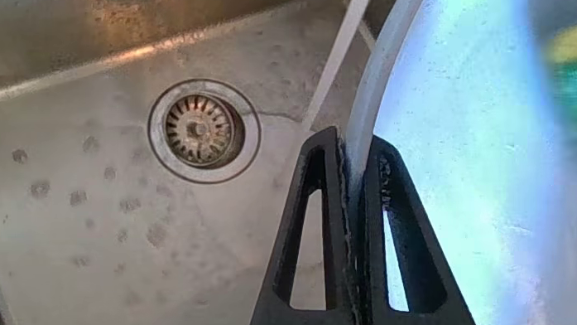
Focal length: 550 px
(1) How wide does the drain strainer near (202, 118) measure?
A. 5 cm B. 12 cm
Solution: B. 12 cm
